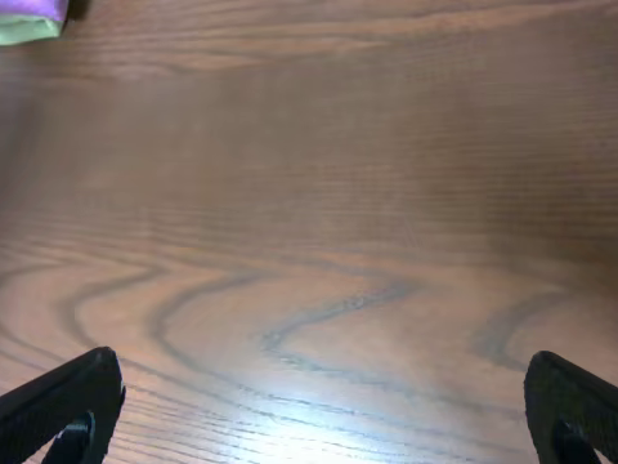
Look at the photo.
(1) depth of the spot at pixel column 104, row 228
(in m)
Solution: 0.363 m.
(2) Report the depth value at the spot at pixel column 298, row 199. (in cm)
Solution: 30.2 cm.
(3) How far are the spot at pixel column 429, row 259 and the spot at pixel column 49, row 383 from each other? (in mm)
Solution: 220 mm.
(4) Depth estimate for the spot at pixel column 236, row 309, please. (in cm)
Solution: 29.7 cm.
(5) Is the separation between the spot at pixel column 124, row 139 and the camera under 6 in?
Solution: No.
